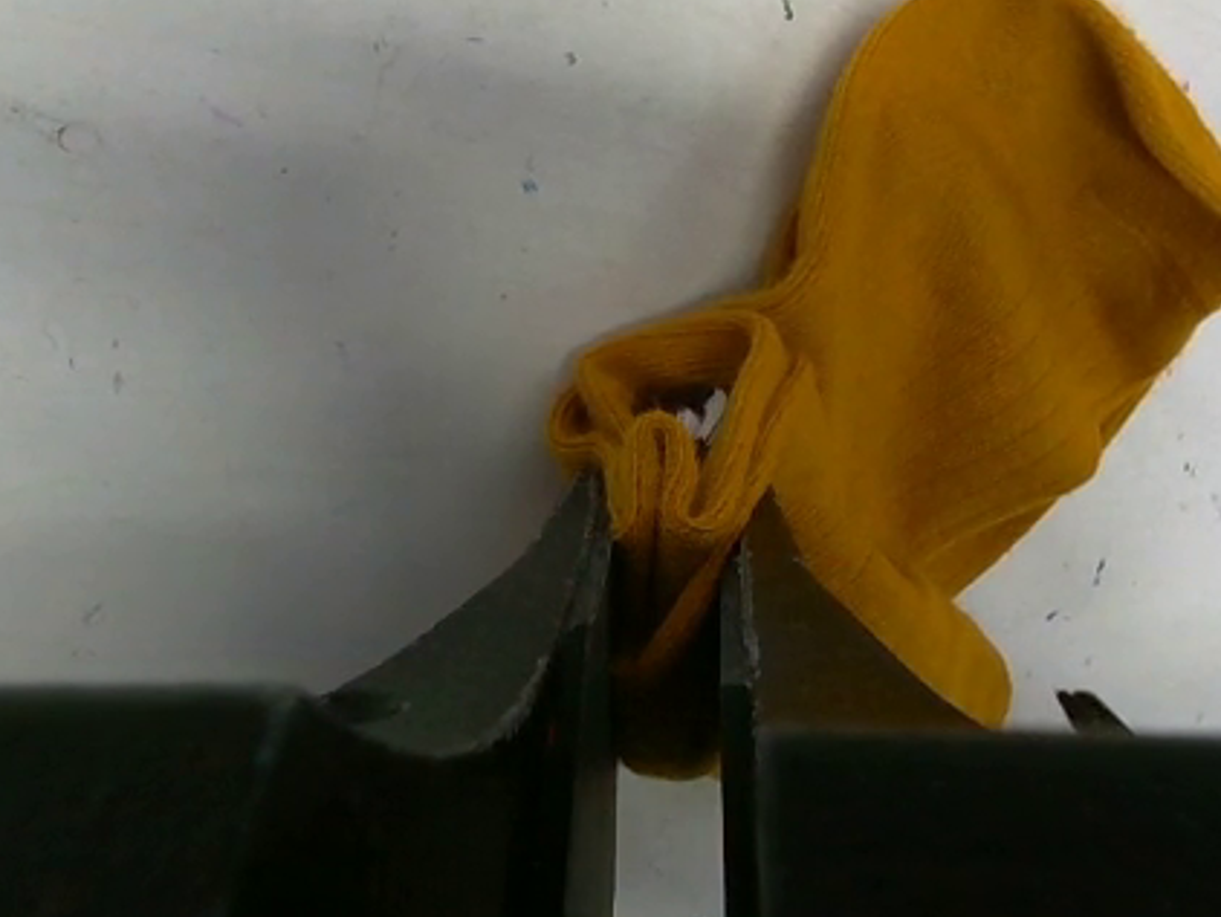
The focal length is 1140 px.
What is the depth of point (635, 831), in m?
0.187
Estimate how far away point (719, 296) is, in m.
0.169
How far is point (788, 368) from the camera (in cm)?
15.3
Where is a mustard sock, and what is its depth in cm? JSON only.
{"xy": [1019, 221], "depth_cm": 17.9}
